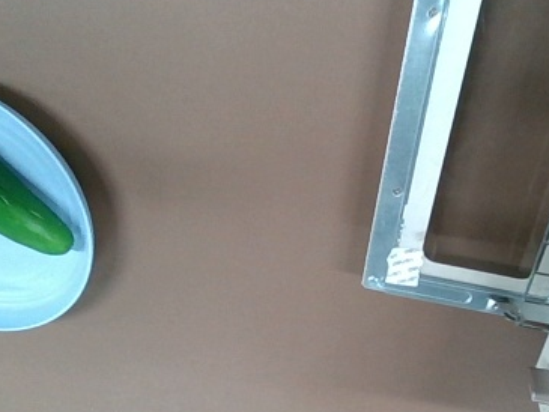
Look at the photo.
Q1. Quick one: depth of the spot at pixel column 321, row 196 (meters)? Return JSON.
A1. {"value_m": 0.468}

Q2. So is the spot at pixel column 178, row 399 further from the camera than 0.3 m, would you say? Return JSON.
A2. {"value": true}

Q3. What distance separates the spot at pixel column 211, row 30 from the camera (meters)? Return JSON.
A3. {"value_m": 0.433}

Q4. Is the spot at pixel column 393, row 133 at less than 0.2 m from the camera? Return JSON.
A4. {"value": false}

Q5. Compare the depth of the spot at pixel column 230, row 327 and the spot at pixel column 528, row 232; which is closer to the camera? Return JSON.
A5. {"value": "spot at pixel column 528, row 232"}

